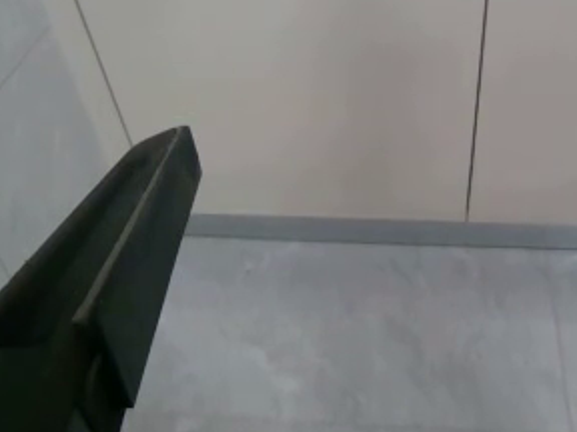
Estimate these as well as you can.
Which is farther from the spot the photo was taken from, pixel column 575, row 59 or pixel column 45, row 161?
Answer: pixel column 45, row 161
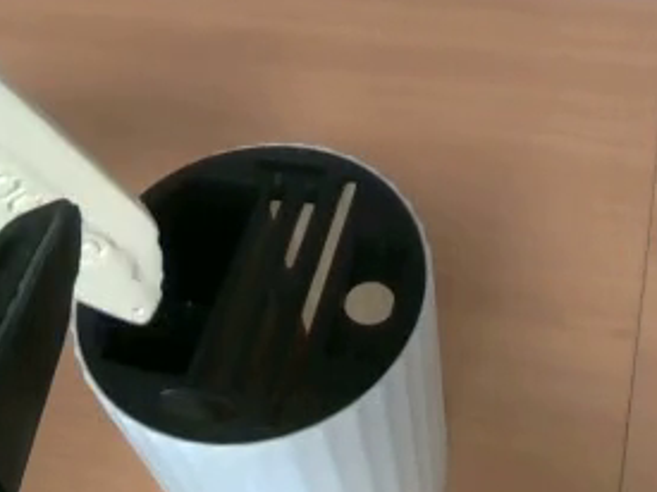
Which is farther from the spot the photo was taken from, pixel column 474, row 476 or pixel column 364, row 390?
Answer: pixel column 474, row 476
